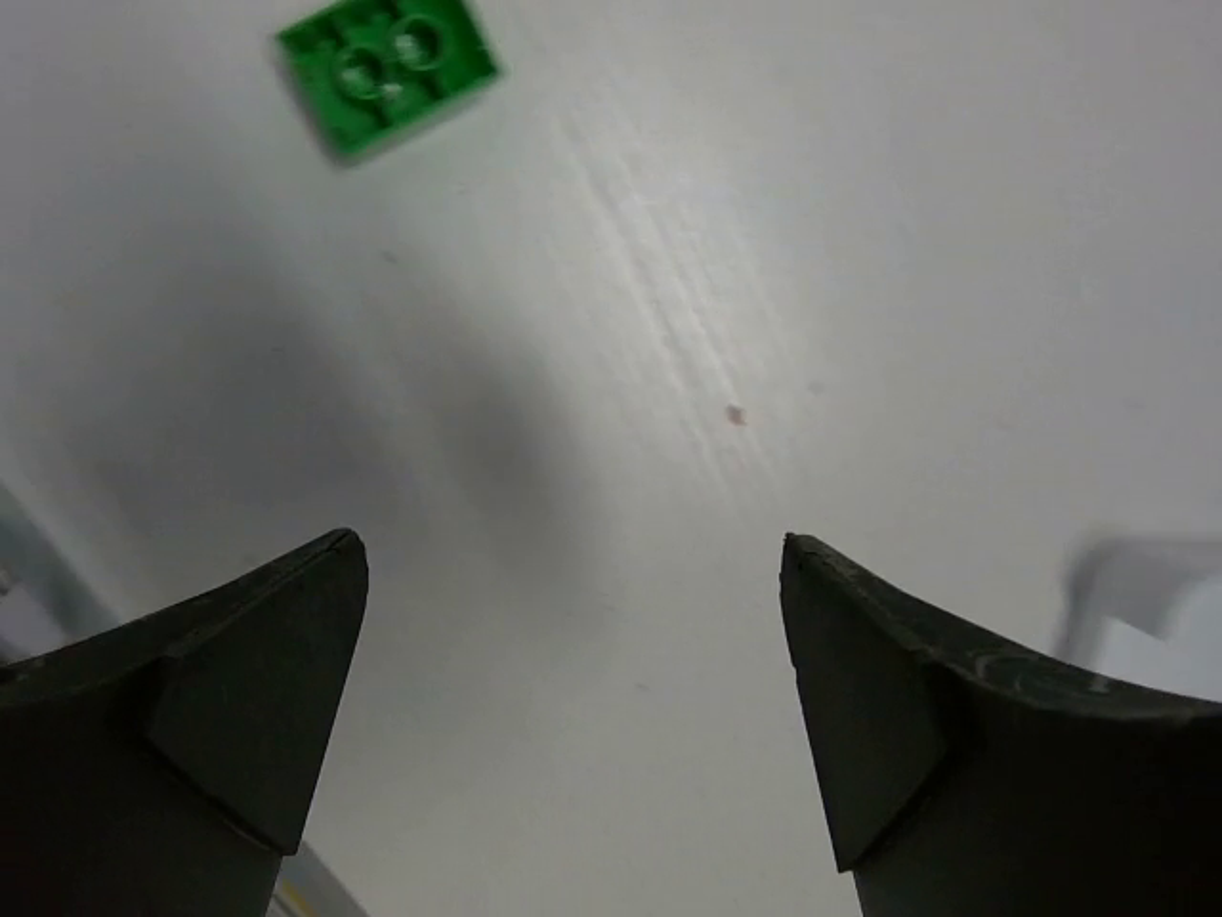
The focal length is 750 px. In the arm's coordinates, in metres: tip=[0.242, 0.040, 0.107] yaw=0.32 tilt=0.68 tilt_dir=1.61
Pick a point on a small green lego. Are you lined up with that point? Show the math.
Small green lego: at (375, 65)
Where the gripper would land if lowered straight down: (515, 446)
Offset right in the image ≈ -0.037 m
Offset up in the image ≈ 0.106 m
Image right, in the arm's axes = (cos(yaw), sin(yaw)) = (cos(0.32), sin(0.32)) = (0.949, 0.315)
Image up, in the arm's axes = (-sin(yaw), cos(yaw)) = (-0.315, 0.949)
Move = offset right × image right + offset up × image up = -0.037 × (0.949, 0.315) + 0.106 × (-0.315, 0.949) = (-0.069, 0.089) m
New position = tip + move = (0.242, 0.040) + (-0.069, 0.089) = (0.173, 0.129) m
Distance to move = √((-0.069)² + 0.089²) = 0.113 m
Lined up (within 0.02 m)? 0.113 ≥ 0.02, so no
